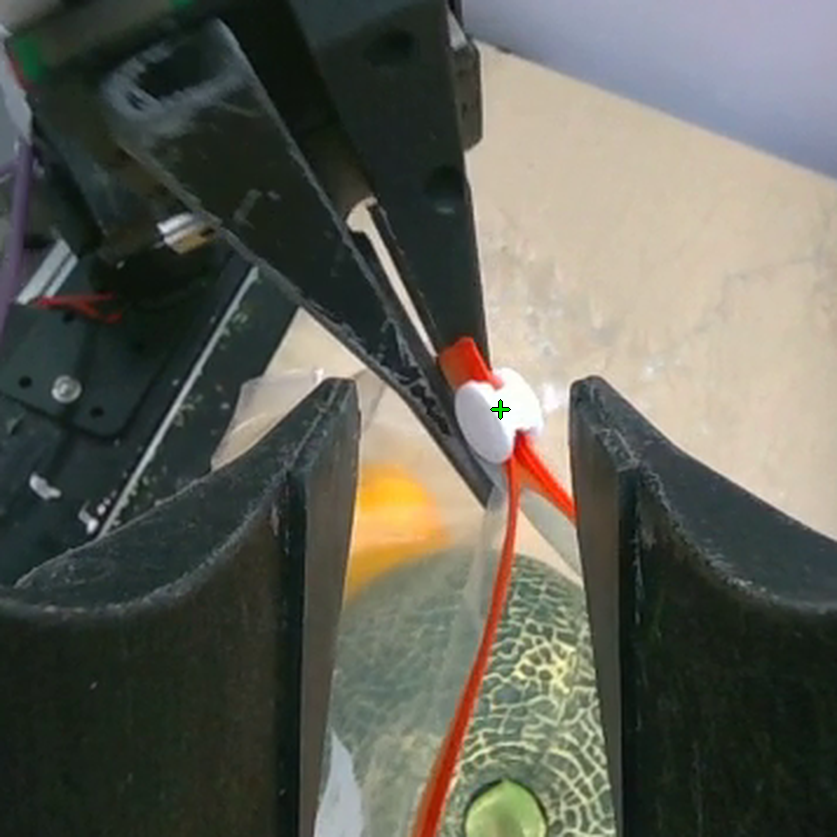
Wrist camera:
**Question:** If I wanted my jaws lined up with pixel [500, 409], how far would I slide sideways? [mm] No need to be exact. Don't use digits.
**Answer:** Seven millimetres to the right.

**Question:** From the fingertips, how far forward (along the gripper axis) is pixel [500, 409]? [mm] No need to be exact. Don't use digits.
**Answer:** Nine millimetres.

